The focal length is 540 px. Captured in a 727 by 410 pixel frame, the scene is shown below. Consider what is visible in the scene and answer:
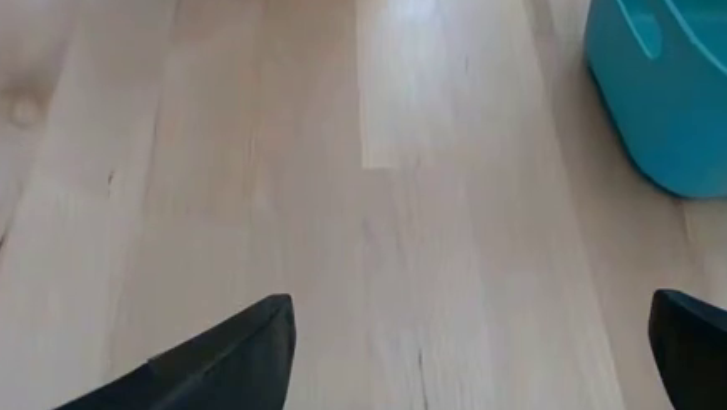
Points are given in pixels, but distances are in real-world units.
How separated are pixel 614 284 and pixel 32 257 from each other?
0.233 metres

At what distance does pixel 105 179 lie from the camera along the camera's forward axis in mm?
245

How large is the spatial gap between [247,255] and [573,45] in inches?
7.81

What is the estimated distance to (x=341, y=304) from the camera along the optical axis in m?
0.211

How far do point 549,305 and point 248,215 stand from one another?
12.9 cm

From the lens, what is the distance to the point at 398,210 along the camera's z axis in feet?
0.760

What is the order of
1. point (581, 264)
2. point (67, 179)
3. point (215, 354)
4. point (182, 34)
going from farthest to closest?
point (182, 34)
point (67, 179)
point (581, 264)
point (215, 354)

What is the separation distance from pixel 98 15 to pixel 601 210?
0.267 m

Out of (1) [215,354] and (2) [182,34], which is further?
(2) [182,34]

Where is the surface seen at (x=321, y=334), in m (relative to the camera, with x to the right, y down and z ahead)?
(-0.015, 0.049, 0.205)

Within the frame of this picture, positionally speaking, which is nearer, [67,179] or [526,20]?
[67,179]

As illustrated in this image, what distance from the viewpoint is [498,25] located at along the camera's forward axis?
29.0 cm

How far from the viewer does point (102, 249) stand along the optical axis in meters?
0.227

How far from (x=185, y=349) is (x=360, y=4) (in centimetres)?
25.4

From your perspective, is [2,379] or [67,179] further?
[67,179]

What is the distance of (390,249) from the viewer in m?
0.223

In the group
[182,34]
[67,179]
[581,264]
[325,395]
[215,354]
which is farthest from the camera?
[182,34]

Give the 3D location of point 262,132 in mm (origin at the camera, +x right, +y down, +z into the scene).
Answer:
(-45, -33, 255)

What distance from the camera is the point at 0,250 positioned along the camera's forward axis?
229 mm

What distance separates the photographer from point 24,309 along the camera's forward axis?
0.706ft

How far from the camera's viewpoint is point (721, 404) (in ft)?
0.255

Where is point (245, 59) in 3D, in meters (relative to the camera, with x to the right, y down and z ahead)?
(-0.057, -0.072, 0.280)

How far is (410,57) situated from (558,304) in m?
0.145
